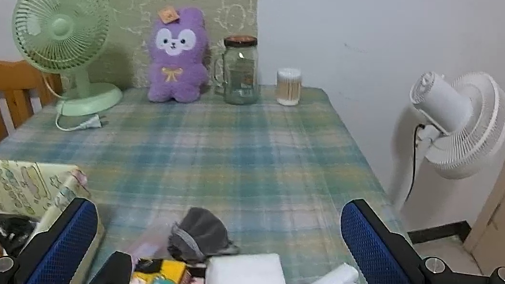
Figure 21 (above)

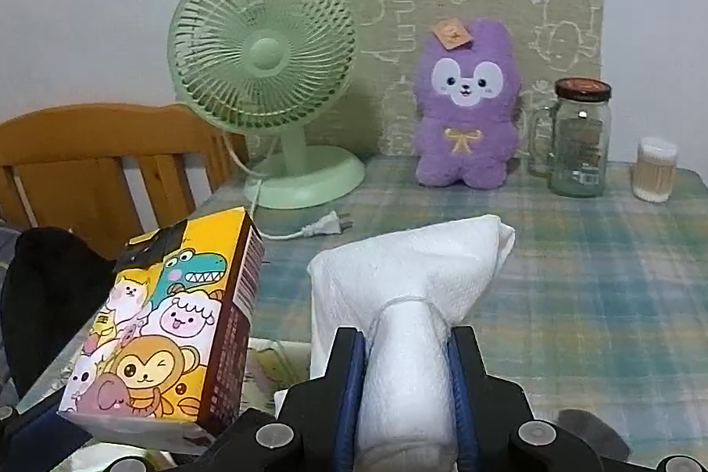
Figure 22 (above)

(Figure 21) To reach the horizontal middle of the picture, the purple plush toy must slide right.
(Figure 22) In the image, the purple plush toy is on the right.
